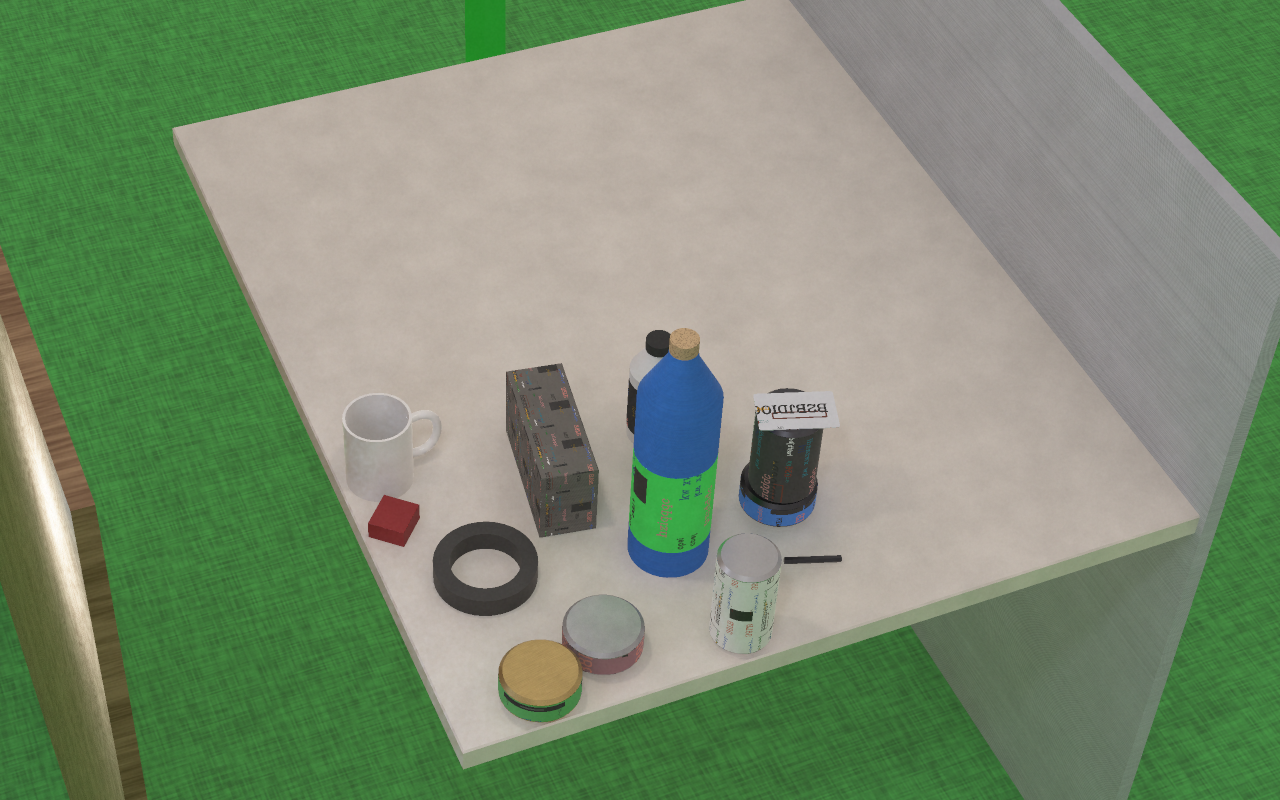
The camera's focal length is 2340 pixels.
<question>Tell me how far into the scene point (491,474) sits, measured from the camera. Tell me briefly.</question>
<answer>Depth: 8 ft.</answer>
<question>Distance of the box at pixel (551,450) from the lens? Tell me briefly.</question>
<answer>Roughly 8 ft from the viewpoint.</answer>
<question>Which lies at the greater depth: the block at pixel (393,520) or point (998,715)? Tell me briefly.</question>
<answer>Point (998,715) is further away.</answer>
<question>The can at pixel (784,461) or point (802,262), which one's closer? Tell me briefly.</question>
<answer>The can at pixel (784,461), by the look of it.</answer>
